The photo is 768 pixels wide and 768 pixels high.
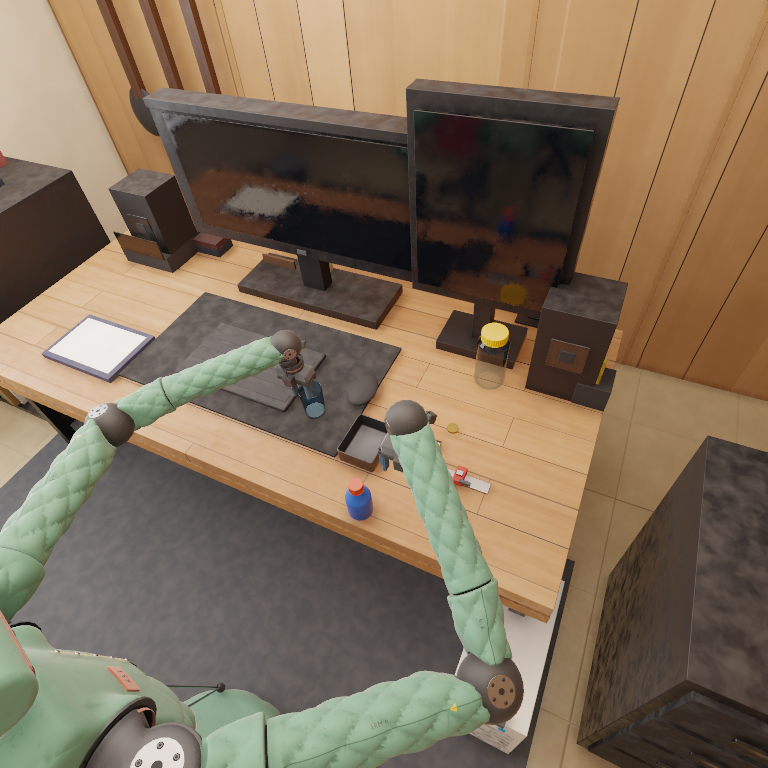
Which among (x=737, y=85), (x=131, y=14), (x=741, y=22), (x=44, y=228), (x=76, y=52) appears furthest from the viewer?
(x=76, y=52)

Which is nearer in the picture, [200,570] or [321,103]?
[200,570]

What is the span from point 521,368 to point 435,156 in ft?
2.47

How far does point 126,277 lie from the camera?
225.3 centimetres

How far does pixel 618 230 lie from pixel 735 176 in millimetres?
445

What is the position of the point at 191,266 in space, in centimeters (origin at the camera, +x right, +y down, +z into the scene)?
(-85.8, -52.4, 227.4)

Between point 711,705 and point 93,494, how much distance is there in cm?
245.0

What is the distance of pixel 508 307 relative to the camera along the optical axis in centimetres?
162.8

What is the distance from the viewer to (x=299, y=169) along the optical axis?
1628 mm

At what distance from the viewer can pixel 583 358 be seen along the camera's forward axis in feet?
4.86

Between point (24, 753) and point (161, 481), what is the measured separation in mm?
1829

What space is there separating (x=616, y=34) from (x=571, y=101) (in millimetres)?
882

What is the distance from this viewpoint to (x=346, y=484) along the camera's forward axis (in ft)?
4.90

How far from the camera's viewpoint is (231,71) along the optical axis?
248.3cm

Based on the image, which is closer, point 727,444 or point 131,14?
point 727,444

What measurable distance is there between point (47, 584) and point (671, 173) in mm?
3006

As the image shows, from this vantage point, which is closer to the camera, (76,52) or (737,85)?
(737,85)

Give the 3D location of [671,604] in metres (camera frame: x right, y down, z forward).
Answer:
(0.653, 0.501, 1.159)

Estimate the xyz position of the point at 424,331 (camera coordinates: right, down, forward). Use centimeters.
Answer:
(15.0, -19.5, 189.7)

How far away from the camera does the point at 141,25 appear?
251.9 centimetres

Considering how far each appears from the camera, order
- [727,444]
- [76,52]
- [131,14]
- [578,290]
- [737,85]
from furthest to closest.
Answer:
[76,52]
[131,14]
[737,85]
[578,290]
[727,444]

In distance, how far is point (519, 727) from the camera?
134.5 centimetres

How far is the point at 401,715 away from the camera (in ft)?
2.70
